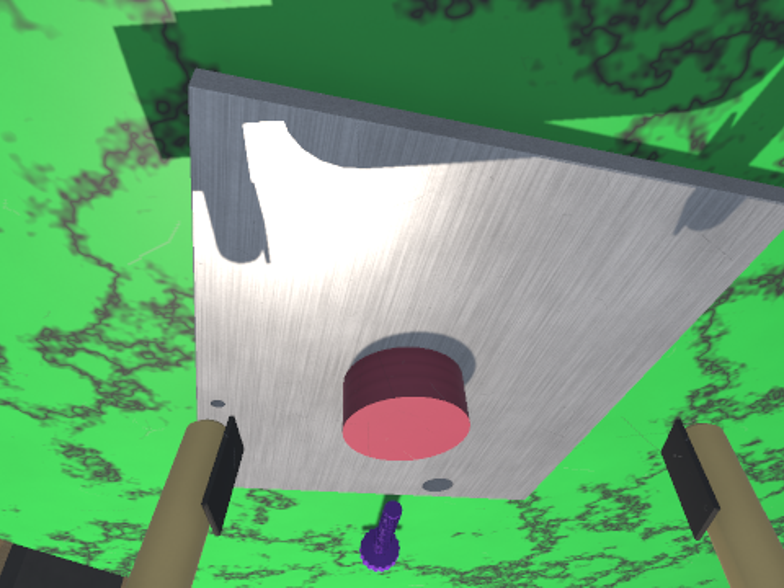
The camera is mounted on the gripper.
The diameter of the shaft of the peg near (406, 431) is 4.6 centimeters.
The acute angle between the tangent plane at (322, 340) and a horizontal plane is 0 deg.
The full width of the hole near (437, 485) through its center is 1.6 centimeters.
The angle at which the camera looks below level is 43 deg.
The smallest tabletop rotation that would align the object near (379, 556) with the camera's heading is 10 deg.
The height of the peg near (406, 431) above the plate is 2.0 centimeters.
